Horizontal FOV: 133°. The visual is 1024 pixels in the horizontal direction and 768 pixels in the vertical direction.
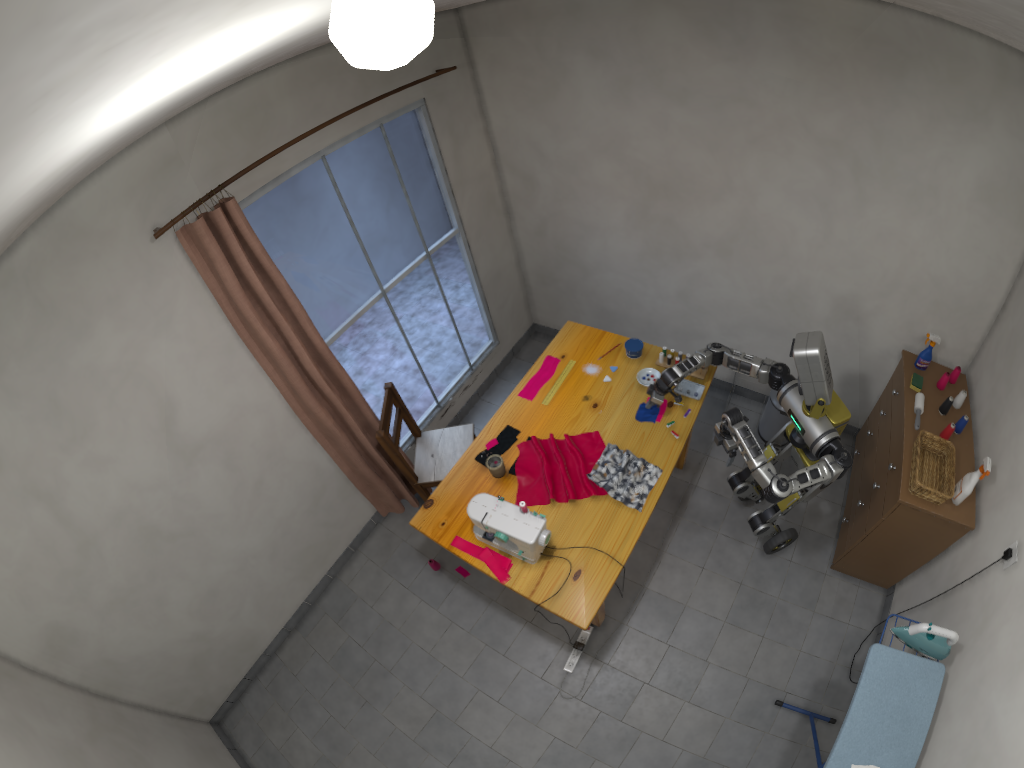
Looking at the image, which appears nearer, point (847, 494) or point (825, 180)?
point (825, 180)

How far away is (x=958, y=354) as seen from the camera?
4.923 feet

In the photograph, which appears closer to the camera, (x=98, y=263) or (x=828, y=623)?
(x=98, y=263)

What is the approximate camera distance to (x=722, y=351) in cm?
170.6

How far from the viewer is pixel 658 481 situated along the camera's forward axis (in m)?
1.716

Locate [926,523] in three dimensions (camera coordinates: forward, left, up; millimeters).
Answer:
(1236, -1779, -599)

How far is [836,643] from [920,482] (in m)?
0.997

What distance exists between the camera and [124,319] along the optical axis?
45.64 inches

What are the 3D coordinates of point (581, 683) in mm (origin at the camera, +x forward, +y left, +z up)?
(1841, -347, -1495)

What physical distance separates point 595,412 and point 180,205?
195.8cm

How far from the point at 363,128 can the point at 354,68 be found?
303 mm

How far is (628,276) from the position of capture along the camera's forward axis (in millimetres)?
2665

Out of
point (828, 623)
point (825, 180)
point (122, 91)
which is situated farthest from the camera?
point (828, 623)

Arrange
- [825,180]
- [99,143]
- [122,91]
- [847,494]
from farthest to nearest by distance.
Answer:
1. [847,494]
2. [825,180]
3. [99,143]
4. [122,91]

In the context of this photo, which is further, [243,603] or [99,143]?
[243,603]

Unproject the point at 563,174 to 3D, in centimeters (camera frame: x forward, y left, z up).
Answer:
(237.2, -30.0, 122.2)

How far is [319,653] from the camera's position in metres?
2.142

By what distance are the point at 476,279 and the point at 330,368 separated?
4.165 feet

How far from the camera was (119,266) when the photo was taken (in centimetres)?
108.6

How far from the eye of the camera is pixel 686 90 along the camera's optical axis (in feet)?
5.281

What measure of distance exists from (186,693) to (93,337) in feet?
6.795

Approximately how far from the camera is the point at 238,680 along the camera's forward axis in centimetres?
194.5

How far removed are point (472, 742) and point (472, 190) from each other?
3.075 m
